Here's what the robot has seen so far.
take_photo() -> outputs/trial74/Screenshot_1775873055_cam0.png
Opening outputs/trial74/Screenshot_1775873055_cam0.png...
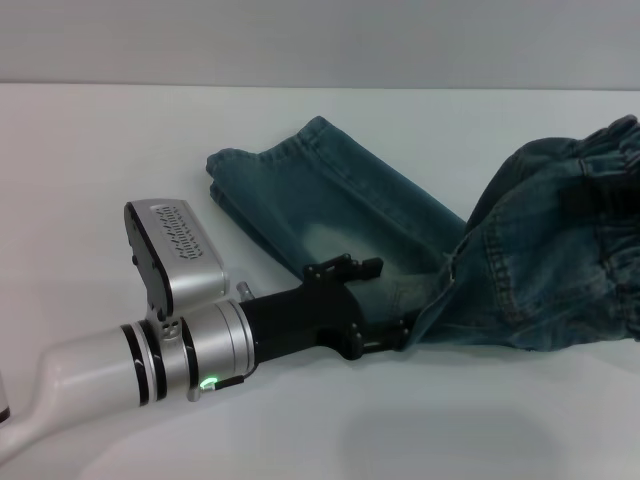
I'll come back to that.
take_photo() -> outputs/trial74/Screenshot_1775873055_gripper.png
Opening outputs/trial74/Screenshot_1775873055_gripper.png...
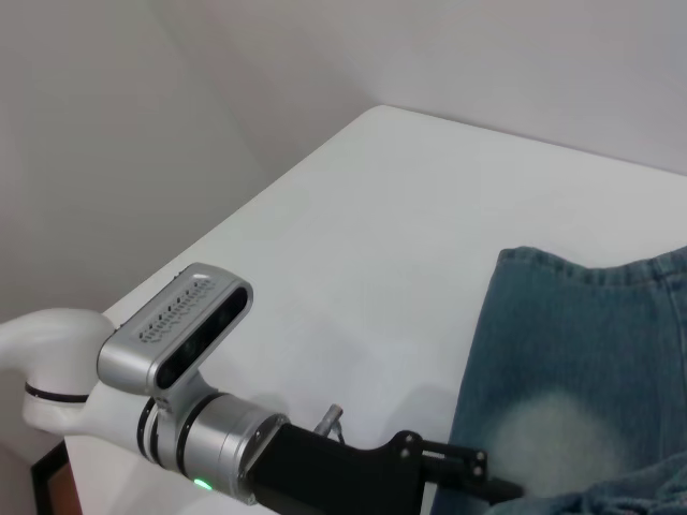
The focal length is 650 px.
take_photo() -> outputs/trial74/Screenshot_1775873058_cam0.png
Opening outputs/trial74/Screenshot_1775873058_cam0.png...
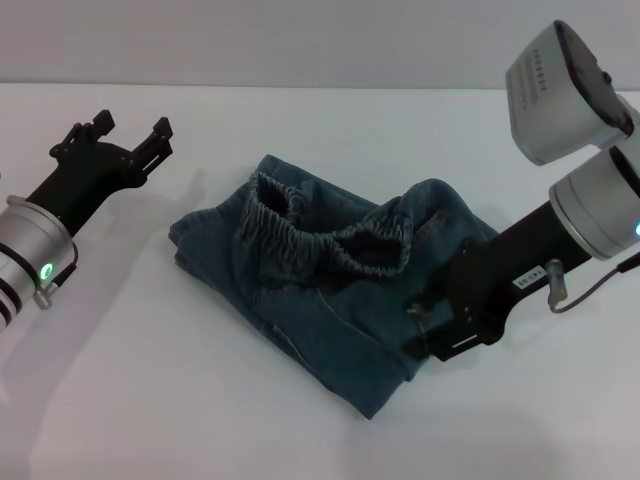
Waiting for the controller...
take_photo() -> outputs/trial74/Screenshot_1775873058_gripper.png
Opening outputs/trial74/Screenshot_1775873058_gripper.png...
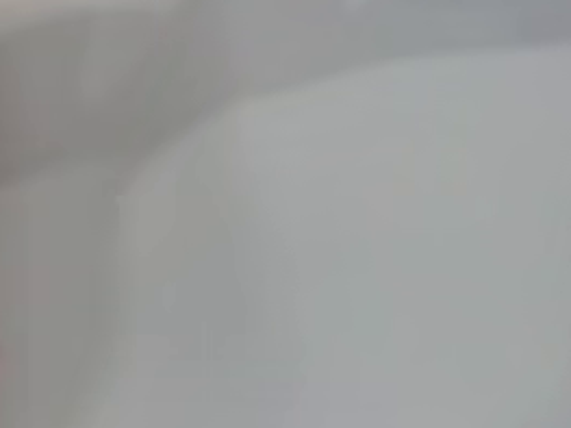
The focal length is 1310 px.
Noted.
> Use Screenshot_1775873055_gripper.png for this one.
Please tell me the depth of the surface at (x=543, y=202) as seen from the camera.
0.64 m
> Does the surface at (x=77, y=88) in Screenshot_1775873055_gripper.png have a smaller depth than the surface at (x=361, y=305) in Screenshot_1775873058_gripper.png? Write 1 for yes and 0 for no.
0
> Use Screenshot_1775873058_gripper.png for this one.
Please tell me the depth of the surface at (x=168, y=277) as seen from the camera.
0.43 m
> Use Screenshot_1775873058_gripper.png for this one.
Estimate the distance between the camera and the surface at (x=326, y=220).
0.42 m
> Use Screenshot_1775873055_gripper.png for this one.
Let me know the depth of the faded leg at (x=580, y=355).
0.49 m
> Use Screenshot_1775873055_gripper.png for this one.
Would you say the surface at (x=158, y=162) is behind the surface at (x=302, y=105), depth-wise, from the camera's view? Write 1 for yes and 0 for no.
1
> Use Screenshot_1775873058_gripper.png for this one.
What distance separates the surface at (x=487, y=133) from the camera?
0.42 m
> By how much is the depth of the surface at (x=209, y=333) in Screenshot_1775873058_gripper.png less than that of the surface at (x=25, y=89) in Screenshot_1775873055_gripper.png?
0.86 m
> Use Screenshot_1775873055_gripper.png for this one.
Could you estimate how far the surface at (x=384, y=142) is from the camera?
0.89 m
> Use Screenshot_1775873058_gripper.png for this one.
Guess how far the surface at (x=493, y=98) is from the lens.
0.43 m
